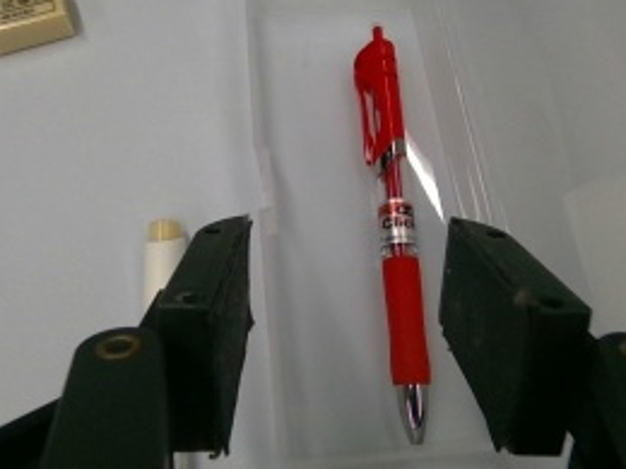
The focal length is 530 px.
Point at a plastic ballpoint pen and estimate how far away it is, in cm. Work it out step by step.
Position in the image: (376, 73)
Edges: (372, 42), (418, 443)
Size in pixels = sqrt((418 - 372)^2 + (443 - 42)^2) = 404 px
Actual size ≈ 13.8 cm
Distance = focal length * actual size / size in pixels = 530 * 13.8 / 404 = 18.1 cm
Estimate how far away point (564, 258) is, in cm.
17.6
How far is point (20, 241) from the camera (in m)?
0.176
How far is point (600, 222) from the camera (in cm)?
13.5
